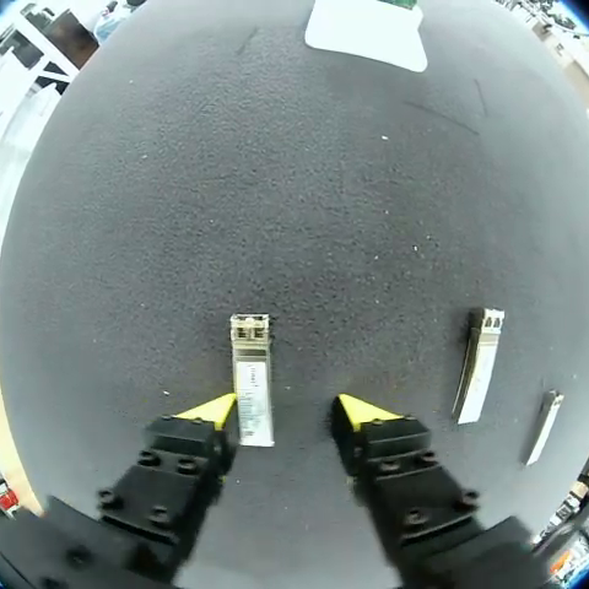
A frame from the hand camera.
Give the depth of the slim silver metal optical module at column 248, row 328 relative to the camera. Approximately 3.9 in
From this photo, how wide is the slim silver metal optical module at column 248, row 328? Approximately 0.6 in
